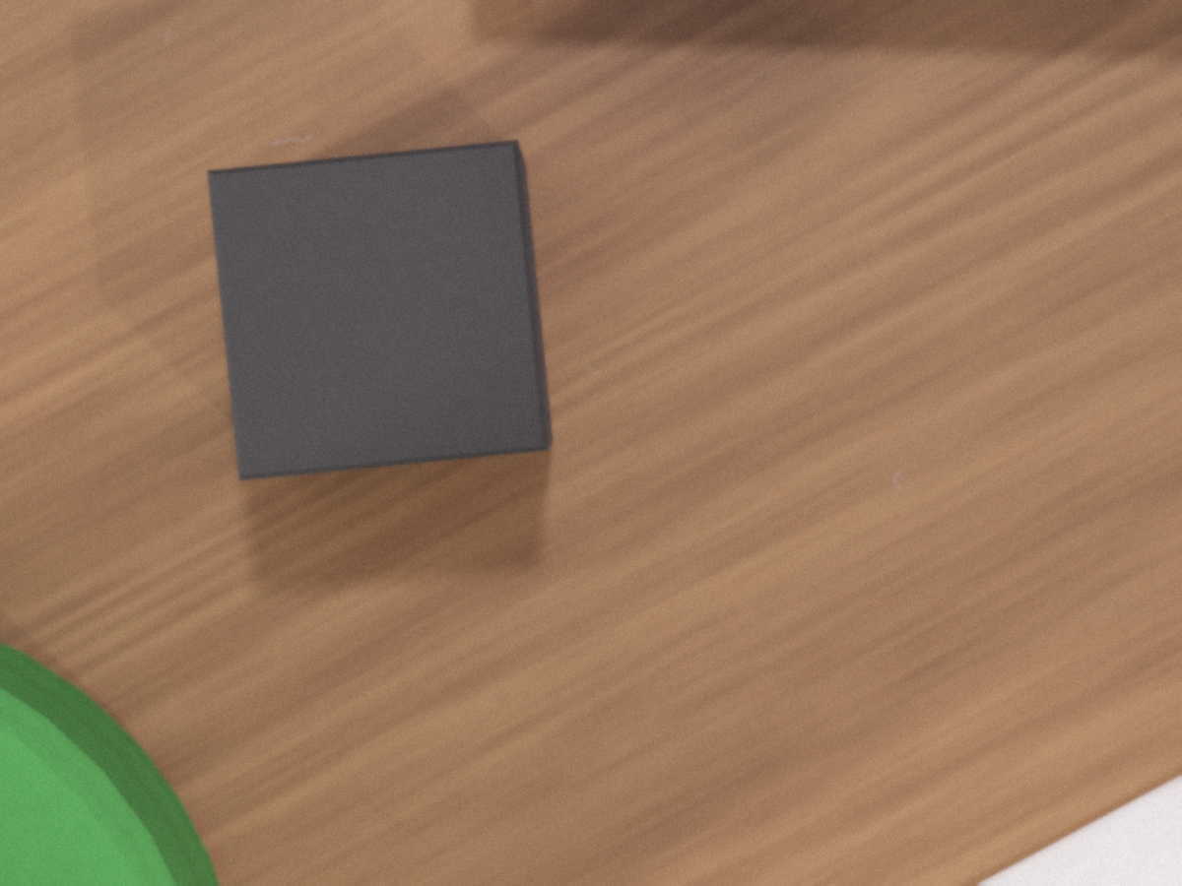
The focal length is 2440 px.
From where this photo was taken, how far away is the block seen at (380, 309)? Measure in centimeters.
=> About 34.2 cm from the camera.
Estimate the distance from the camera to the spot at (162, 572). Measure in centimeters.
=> Estimated at 38.8 cm.
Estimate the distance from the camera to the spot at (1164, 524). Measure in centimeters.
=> Roughly 38.7 cm from the viewpoint.
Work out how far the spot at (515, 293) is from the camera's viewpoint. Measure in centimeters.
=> About 34.2 cm.
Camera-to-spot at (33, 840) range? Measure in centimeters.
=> That's 35.4 cm.
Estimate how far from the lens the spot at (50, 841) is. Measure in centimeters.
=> About 35.4 cm from the camera.
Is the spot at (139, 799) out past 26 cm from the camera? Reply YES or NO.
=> YES.
